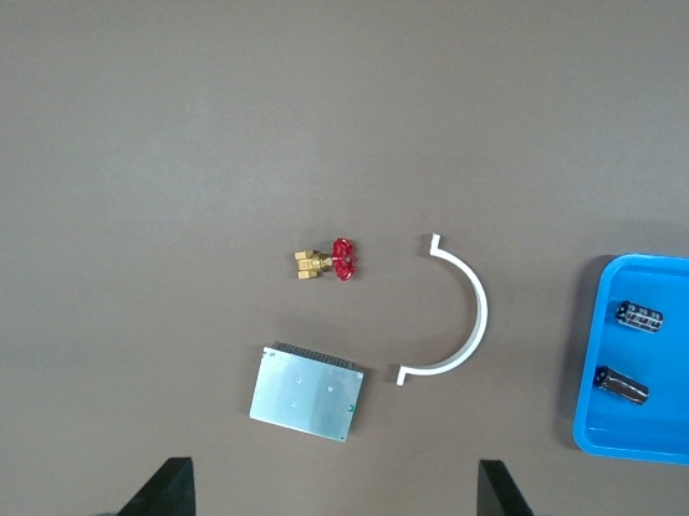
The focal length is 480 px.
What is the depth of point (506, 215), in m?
0.60
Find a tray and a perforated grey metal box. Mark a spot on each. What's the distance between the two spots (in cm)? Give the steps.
Tray: pixel (683, 359), depth: about 62.6 cm
Perforated grey metal box: pixel (307, 388), depth: about 61.5 cm
Difference in the image plane: about 49.1 cm
Depth difference = 62.6 - 61.5 = 1.1 cm
Straight-line distance = sqrt(difference in the image plane^2 + depth difference^2) = sqrt(49.1^2 + 1.1^2) = 49.1 cm
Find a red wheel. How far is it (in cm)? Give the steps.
Location: (343, 254)
Edges: (343, 239), (343, 280)
Size in pixels = 280 - 239 = 41 px
Actual size: about 4.9 cm
Distance from the camera = focal length * actual size / size in pixels = 480 * 4.9 / 41 = 57.4 cm
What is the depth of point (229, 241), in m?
0.62
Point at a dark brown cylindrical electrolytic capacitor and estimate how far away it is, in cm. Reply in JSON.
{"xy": [608, 379], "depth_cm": 61.0}
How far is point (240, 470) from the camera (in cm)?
67.9
